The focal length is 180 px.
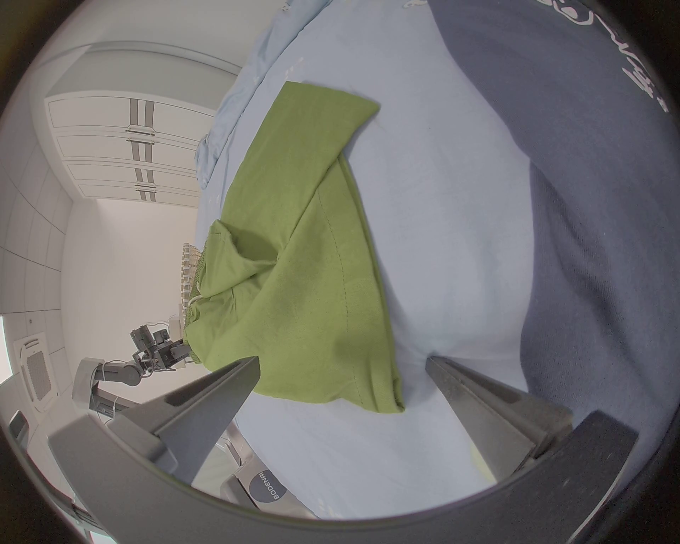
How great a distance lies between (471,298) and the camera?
0.203ft

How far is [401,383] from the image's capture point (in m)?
0.08

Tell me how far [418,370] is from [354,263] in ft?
0.21

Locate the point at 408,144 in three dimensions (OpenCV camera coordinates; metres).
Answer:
(0.036, -0.067, 0.081)

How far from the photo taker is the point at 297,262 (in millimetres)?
121

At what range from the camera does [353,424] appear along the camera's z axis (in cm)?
9.9

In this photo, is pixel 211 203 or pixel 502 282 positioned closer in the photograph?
pixel 502 282

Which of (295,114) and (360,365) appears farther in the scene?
(295,114)

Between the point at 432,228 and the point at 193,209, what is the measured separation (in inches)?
109.18

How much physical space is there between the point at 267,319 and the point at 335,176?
11.7 centimetres

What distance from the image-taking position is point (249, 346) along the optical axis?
0.16 meters

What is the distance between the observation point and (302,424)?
13.7cm

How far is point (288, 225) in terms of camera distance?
0.14 m

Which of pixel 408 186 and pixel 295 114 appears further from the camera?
pixel 295 114

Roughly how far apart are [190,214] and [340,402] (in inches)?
110.74

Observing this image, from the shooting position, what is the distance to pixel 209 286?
0.26 m

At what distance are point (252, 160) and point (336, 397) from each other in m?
0.27

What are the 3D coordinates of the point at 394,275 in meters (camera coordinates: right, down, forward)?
(0.027, 0.001, 0.086)

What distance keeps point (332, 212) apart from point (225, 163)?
0.55 m

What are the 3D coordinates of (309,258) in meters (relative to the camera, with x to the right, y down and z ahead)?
(-0.019, -0.010, 0.118)

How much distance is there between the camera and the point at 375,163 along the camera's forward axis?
3.71 inches

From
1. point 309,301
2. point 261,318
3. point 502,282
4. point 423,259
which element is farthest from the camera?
point 261,318

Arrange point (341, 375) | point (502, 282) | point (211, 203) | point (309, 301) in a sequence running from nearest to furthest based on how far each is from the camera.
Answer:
point (502, 282) → point (341, 375) → point (309, 301) → point (211, 203)
